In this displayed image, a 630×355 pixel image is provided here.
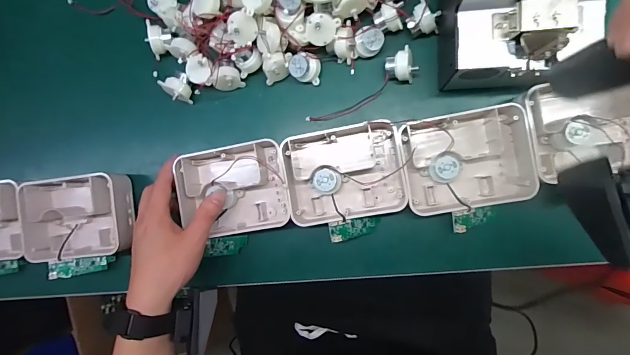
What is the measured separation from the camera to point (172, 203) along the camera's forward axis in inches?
15.87

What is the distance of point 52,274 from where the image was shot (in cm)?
41.9

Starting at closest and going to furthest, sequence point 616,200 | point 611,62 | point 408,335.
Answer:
point 616,200, point 611,62, point 408,335

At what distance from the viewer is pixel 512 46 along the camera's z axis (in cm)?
31.2

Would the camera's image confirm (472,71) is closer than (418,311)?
Yes

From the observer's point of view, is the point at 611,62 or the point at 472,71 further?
the point at 472,71

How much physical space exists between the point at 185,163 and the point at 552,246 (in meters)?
0.403

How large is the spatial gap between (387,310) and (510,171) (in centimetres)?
24.7

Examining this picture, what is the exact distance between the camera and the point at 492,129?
38.2 centimetres

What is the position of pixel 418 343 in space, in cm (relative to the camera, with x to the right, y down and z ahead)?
(14.0, 22.4, 46.8)

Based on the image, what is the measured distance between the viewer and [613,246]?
8.63 inches

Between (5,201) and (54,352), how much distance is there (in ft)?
3.076

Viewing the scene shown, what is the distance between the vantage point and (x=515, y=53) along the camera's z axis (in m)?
0.315

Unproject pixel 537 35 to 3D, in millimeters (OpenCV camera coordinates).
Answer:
(189, -120, 297)

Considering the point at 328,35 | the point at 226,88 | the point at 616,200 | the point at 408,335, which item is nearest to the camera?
the point at 616,200

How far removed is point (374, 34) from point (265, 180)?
0.676 ft

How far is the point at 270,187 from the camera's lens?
424 millimetres

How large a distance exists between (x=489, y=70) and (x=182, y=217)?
356mm

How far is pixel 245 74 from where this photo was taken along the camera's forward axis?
42.2 cm

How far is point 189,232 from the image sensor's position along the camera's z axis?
36.8cm

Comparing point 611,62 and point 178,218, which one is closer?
point 611,62

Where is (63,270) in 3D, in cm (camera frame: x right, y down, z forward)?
(-30.8, 11.4, 42.7)

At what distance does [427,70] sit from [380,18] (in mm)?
79
